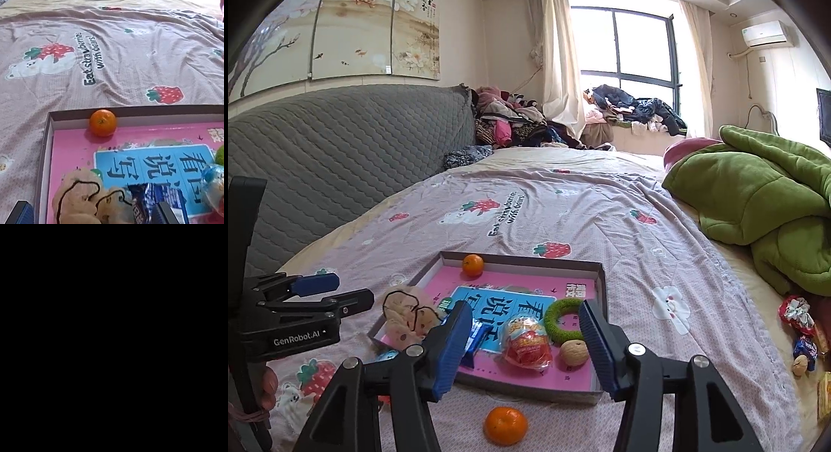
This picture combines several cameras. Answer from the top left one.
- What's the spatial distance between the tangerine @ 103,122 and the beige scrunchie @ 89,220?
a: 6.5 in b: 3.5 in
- a
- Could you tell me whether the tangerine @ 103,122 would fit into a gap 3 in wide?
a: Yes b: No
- a
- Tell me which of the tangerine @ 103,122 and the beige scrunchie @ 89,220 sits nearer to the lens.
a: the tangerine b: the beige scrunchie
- b
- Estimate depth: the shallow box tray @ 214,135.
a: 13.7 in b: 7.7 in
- a
